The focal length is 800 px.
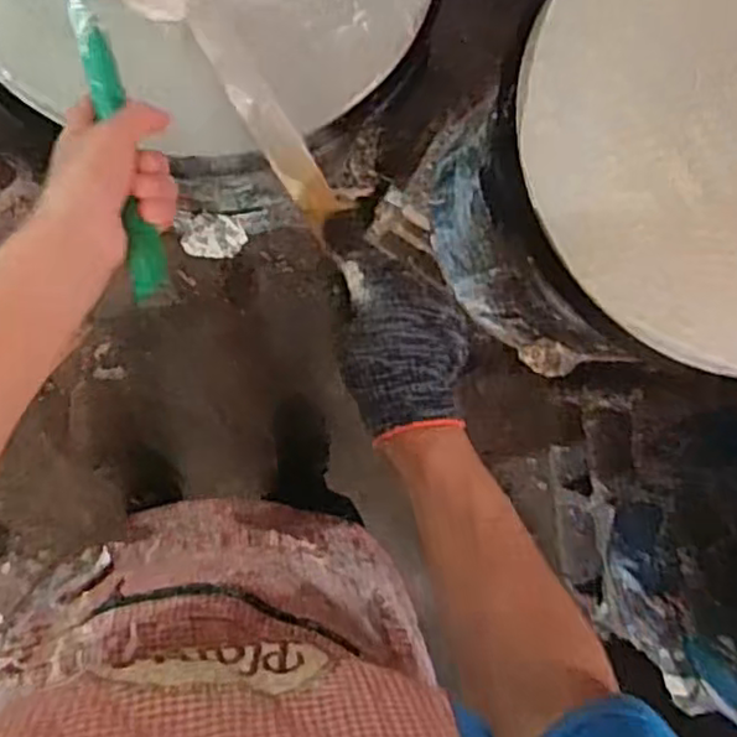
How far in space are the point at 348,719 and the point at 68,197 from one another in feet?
0.908

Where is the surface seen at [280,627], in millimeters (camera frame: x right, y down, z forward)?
(-55, 153, 516)

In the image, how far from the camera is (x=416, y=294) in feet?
1.698

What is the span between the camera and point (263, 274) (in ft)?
4.532

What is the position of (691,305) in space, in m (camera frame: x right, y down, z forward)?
(0.246, -0.054, 0.624)

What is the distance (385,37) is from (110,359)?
940 mm

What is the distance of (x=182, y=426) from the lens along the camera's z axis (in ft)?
4.612

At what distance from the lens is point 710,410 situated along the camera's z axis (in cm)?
110.8

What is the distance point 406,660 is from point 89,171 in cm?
38.9

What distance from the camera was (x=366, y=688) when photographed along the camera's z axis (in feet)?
1.254

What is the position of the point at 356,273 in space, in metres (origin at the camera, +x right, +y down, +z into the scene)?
(-0.009, -0.066, 0.523)

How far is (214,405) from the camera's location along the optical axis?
1.403 metres

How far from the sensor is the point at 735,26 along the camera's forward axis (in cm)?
62.3

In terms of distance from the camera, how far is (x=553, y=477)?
58.72 inches

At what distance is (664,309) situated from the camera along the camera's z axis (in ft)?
2.033
